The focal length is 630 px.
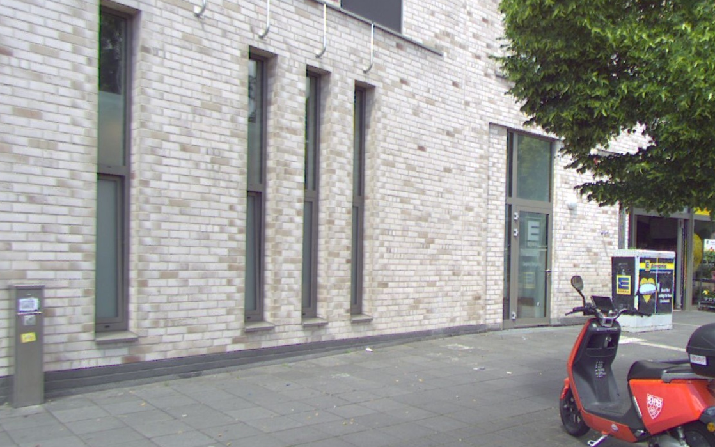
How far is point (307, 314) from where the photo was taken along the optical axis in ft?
28.0

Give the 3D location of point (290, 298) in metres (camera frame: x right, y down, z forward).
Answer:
(-0.85, 0.91, 8.08)

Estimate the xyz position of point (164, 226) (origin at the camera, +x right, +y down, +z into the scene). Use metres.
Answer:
(-2.05, 0.04, 6.93)

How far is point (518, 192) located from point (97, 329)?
790 cm

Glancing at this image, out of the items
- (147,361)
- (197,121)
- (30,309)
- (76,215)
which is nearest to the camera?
(30,309)

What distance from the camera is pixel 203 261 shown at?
721 centimetres

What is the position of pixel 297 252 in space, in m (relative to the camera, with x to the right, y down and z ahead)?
(-0.76, 0.37, 8.16)

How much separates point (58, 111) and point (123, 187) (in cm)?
104

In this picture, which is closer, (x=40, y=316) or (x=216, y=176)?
(x=40, y=316)

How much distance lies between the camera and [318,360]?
8.16m

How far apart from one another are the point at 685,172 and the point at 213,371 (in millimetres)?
5208

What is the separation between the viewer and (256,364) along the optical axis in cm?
768

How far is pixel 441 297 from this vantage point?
33.8ft

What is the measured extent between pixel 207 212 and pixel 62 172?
1575 mm

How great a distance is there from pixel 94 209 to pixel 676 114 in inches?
207

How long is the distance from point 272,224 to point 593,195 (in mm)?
3933

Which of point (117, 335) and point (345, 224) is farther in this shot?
point (345, 224)

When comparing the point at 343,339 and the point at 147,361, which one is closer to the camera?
the point at 147,361

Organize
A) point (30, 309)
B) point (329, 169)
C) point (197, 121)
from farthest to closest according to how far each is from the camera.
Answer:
point (329, 169) > point (197, 121) > point (30, 309)

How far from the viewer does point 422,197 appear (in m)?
9.98

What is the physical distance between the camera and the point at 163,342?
22.5ft

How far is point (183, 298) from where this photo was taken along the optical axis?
7.03 metres

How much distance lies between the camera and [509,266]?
463 inches
